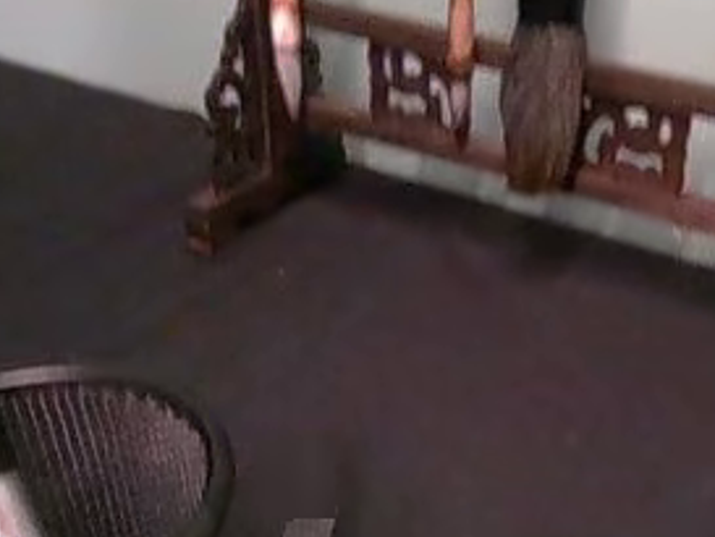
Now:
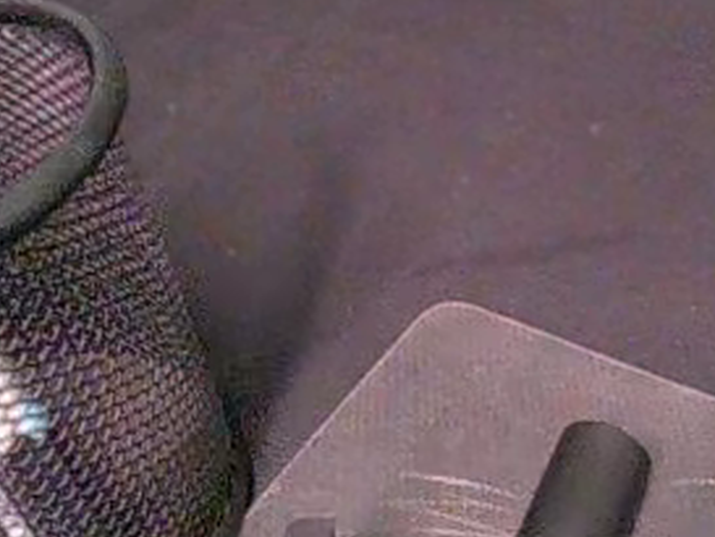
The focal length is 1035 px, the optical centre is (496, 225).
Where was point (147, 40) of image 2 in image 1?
[186, 330]
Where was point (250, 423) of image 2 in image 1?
out of view
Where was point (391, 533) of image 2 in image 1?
out of view
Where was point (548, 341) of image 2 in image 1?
out of view
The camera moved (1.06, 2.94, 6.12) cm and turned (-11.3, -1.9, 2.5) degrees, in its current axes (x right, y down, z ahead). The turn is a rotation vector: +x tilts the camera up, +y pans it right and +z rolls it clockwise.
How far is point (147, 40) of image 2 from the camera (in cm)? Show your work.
Same point in image 1: (186, 330)
Lens distortion: small
Without the rotation = (186, 330) rotated by (11.3, 1.9, -2.5) degrees = (224, 138)
Disparity in y = 138 − 40 = 98 px
Pixels from centre = 138 − 225 = -87 px
Depth = (focal length × move down − pixels from centre × move ahead) / disparity = (1035 × 2.94 − (-87) × 6.12) / 98 = (3042.9 − (-532.44)) / 98 = 3575.34 / 98 = 36.5 cm
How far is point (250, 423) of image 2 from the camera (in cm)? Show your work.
Same point in image 1: out of view, so can't triangulate
Depth ≈ 22.8 cm
